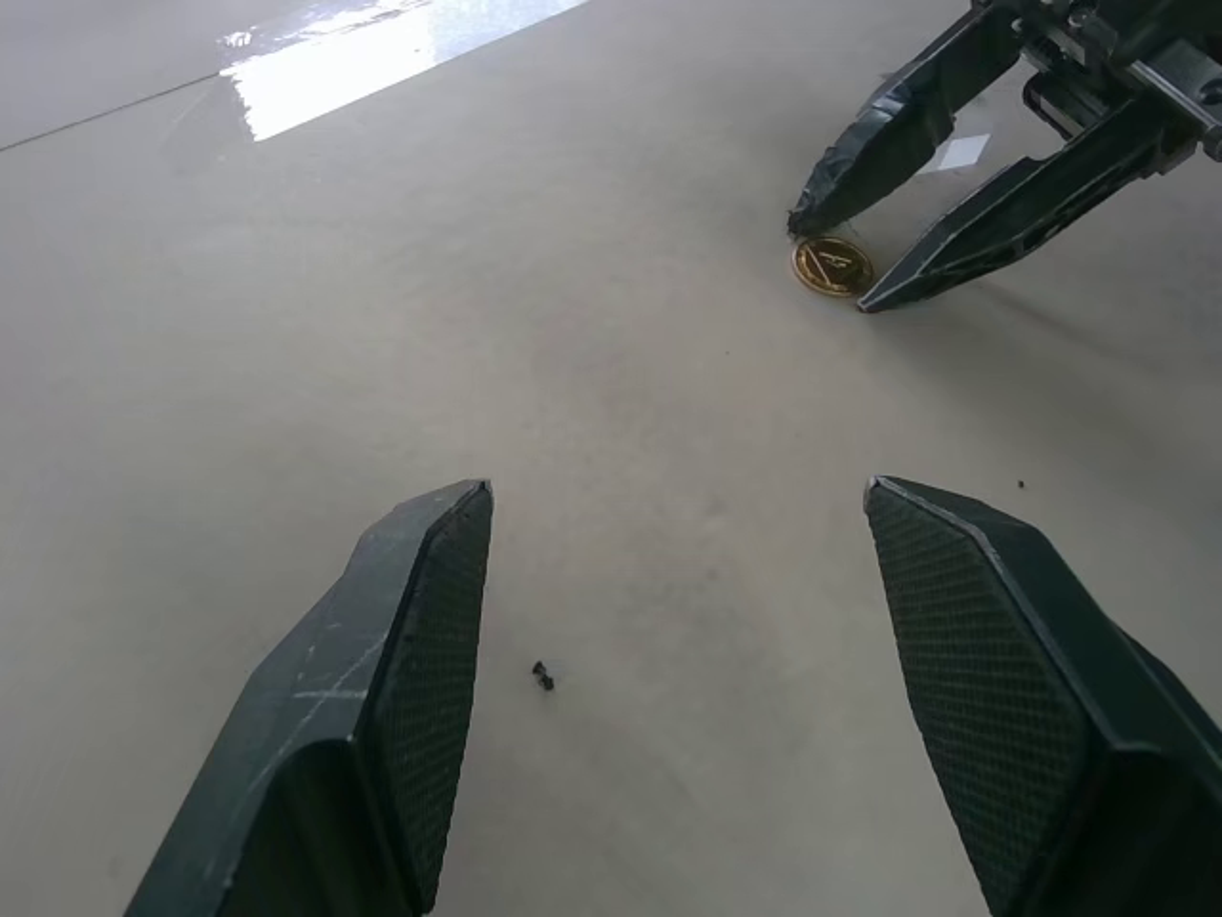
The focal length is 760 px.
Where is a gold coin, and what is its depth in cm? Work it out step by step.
Position in the image: (829, 266)
Opposite edges: (795, 267), (871, 267)
Span in pixels = 871 − 795 = 76 px
Physical span ≈ 2.2 cm
Distance from the camera = focal length × physical span / span in pixels = 760 × 2.2 / 76 = 22.0 cm
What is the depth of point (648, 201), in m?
0.222
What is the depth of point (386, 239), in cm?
20.3
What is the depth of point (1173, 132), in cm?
16.6
